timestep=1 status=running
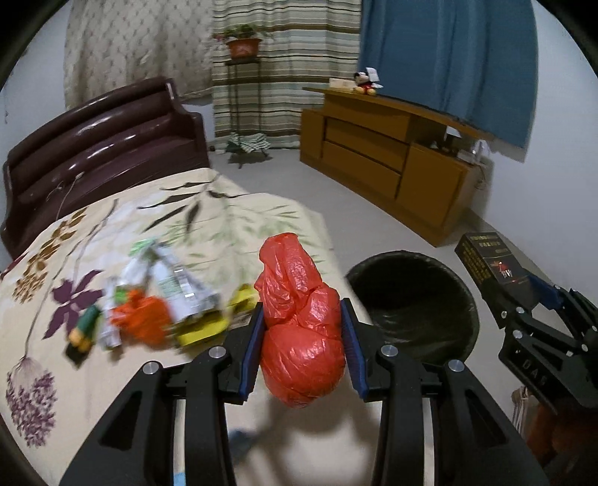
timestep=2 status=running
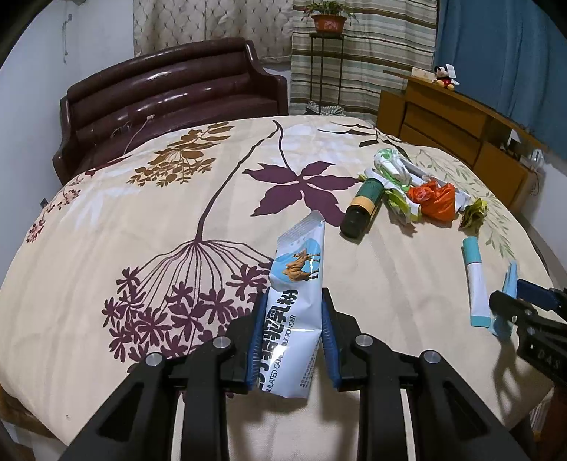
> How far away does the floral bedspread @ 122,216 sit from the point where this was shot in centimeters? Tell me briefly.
Somewhere near 21.2 centimetres.
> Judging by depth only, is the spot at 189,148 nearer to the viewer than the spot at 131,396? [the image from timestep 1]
no
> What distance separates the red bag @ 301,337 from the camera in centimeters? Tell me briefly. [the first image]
About 9.5 centimetres from the camera.
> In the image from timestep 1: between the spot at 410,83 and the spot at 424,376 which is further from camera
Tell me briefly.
The spot at 410,83.
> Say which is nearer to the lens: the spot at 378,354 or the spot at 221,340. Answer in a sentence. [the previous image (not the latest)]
The spot at 378,354 is closer to the camera.
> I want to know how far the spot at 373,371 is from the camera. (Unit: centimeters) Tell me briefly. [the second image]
Approximately 5.8 centimetres.
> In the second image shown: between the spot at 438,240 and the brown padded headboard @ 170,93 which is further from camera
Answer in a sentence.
The farther one is the brown padded headboard @ 170,93.
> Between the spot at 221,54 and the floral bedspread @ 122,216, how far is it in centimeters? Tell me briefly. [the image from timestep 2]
~222.1 centimetres
